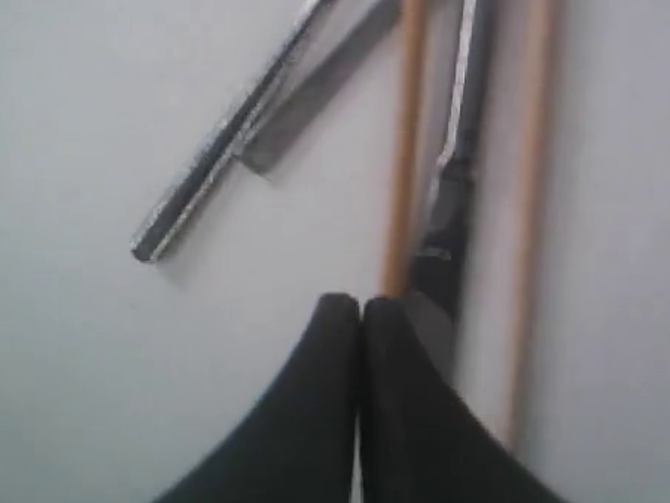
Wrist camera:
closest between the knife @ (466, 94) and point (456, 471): Point (456, 471).
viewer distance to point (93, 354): 24.8 cm.
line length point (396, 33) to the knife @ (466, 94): 3.0 cm.
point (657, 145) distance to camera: 20.9 cm.
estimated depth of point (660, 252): 21.1 cm.
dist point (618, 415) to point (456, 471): 15.4 cm.
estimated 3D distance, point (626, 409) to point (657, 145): 7.7 cm.
